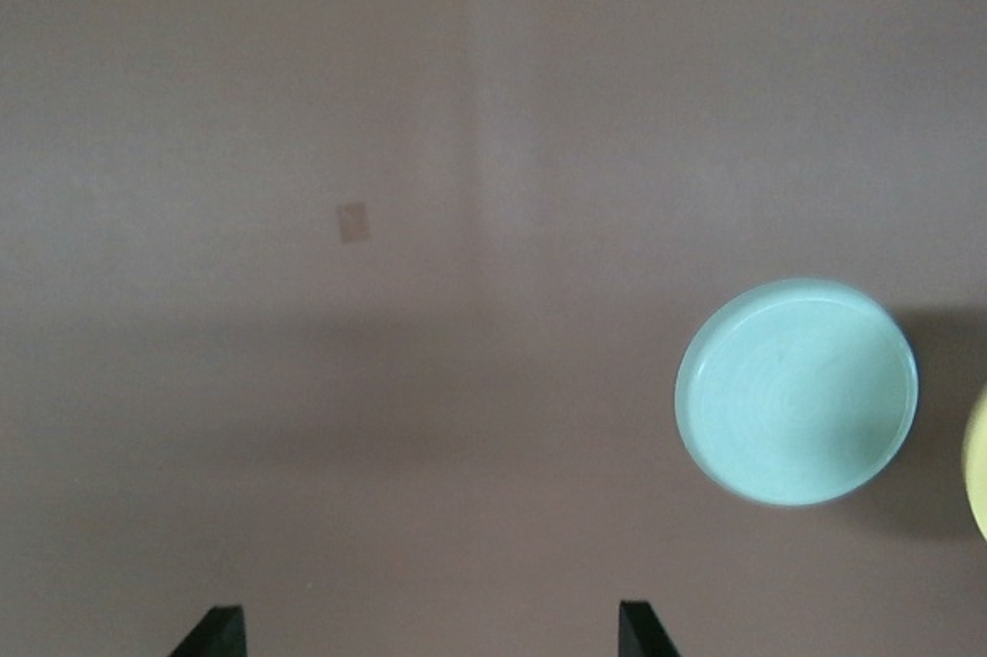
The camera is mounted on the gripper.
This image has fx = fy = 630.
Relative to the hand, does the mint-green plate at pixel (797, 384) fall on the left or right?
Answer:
right
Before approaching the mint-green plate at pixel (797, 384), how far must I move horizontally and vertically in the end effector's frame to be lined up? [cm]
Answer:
25.5 to the right and 2.8 up
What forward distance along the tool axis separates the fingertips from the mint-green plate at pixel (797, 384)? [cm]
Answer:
31.7
